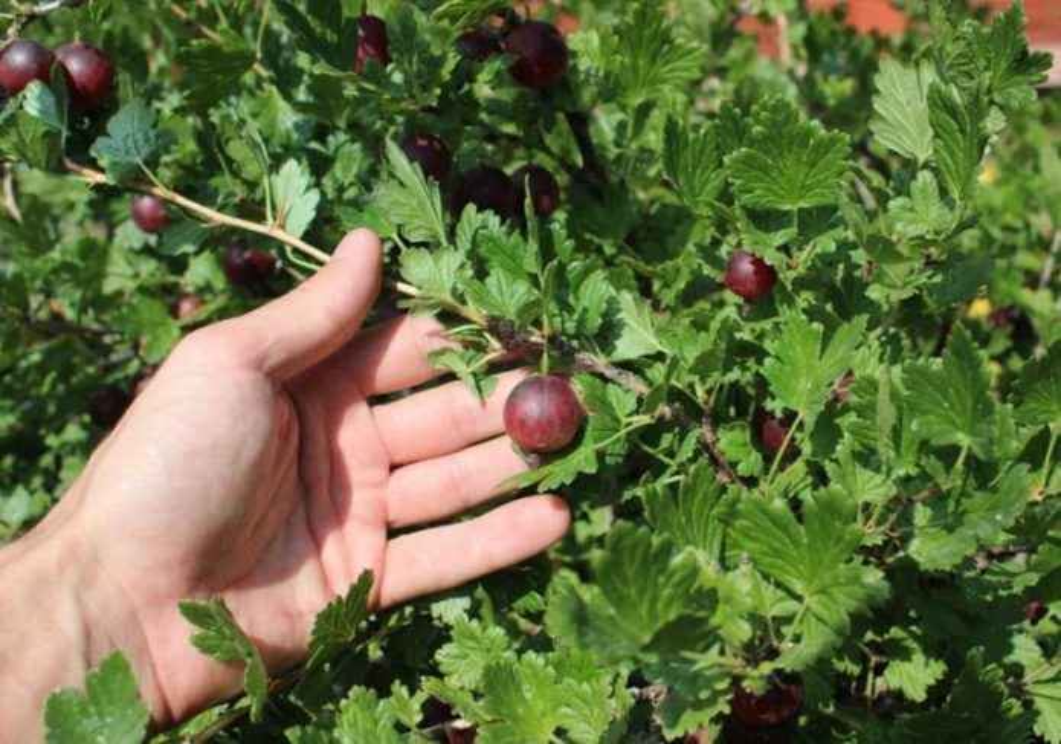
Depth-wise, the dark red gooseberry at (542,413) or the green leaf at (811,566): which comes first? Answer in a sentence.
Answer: Measured from the camera, the closer of the dark red gooseberry at (542,413) and the green leaf at (811,566) is the green leaf.
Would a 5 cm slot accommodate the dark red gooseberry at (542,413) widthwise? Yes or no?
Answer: yes
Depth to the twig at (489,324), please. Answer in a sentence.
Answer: The range from the camera to the twig at (489,324) is 44.3 cm.
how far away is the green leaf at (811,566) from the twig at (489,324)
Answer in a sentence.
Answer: The distance from the twig at (489,324) to the green leaf at (811,566) is 12.9 cm.
